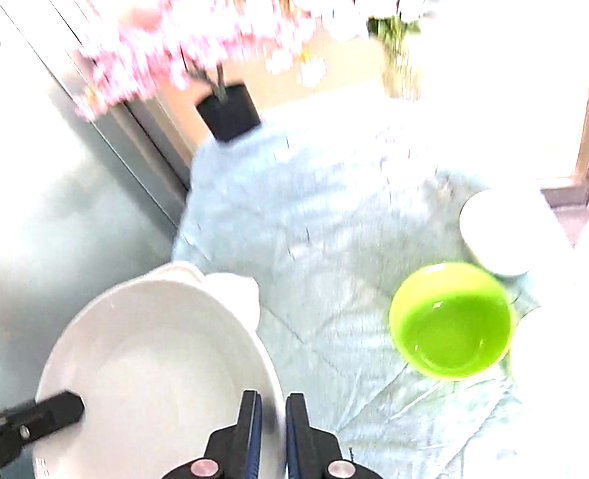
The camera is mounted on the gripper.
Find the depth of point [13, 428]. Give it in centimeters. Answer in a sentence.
From where the picture was taken, point [13, 428] is about 10.0 cm away.
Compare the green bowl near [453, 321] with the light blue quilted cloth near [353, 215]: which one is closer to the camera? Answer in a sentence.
From the camera's viewpoint, the closer of the green bowl near [453, 321] and the light blue quilted cloth near [353, 215] is the green bowl.
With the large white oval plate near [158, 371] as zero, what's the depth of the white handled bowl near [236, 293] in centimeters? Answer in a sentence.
The camera's distance to the white handled bowl near [236, 293] is greater than its distance to the large white oval plate near [158, 371] by 31.7 cm.
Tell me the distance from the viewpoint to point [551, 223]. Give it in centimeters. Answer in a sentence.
The picture puts point [551, 223] at a depth of 37.5 cm.
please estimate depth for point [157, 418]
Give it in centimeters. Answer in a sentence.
Point [157, 418] sits 13.1 cm from the camera.
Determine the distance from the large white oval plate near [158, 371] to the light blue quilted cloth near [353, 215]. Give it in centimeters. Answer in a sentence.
The real-world distance between the large white oval plate near [158, 371] and the light blue quilted cloth near [353, 215] is approximately 39.0 cm.
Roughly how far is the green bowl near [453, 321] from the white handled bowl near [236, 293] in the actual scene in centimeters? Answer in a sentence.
The white handled bowl near [236, 293] lies at a distance from the green bowl near [453, 321] of about 28.1 cm.
